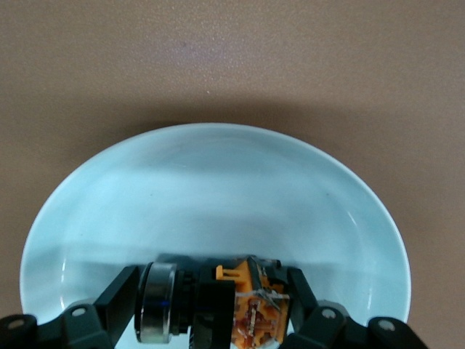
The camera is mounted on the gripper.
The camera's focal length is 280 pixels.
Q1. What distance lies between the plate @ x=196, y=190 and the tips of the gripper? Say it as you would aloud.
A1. Six centimetres.

